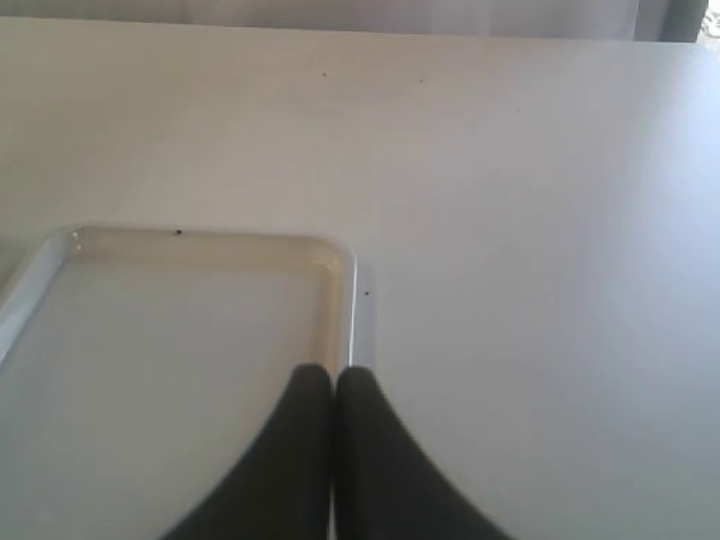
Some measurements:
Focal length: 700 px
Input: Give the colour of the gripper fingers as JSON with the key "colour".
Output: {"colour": "black"}
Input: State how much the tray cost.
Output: Can't tell from the photo.
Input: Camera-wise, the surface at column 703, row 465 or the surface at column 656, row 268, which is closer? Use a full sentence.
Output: Between the surface at column 703, row 465 and the surface at column 656, row 268, the one that comes first in depth is the surface at column 703, row 465.
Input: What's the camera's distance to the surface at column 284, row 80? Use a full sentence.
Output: The range from the camera to the surface at column 284, row 80 is 62.8 centimeters.
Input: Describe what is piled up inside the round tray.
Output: The tray is rectangular and looks empty.
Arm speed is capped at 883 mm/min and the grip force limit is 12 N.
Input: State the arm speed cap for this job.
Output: 883 mm/min
